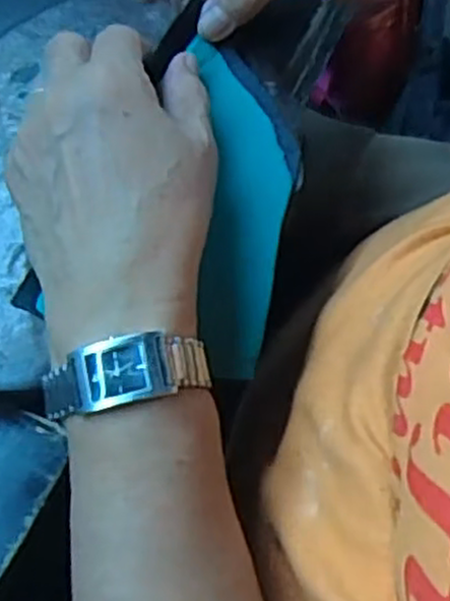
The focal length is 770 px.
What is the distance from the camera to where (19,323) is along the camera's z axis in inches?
11.75

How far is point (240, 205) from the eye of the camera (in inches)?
13.04

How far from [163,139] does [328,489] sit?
0.139m

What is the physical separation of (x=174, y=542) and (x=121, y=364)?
0.056 m

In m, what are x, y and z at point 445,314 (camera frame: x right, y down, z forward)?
(0.065, 0.003, 0.240)

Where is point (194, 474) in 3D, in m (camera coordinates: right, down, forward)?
(-0.010, 0.055, 0.255)

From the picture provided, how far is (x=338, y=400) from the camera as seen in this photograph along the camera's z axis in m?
0.306

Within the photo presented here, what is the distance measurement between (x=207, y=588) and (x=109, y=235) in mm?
117

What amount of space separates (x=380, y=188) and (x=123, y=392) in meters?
0.241

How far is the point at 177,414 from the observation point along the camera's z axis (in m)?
0.255

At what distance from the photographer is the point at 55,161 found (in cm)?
27.8

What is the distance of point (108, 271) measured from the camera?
264mm

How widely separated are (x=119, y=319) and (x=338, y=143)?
0.244 meters

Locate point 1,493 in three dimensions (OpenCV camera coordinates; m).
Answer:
(-0.084, 0.072, 0.291)

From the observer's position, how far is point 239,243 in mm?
327

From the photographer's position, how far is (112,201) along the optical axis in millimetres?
271

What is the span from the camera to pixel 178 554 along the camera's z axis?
0.246 meters

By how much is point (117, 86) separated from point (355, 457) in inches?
6.18
